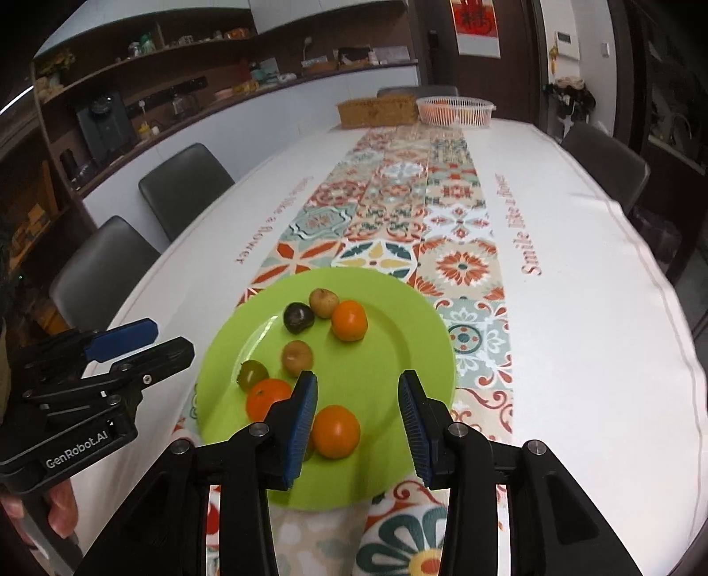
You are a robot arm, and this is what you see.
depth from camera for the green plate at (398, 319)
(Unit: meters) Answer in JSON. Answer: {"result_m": 0.227}
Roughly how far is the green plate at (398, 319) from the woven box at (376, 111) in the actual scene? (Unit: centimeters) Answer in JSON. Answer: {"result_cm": 81.0}
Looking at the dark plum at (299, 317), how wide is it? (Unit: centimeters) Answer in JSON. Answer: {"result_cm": 2.8}
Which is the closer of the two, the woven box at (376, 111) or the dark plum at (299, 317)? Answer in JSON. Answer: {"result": "dark plum"}
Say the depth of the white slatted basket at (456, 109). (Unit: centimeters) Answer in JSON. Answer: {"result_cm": 62.7}
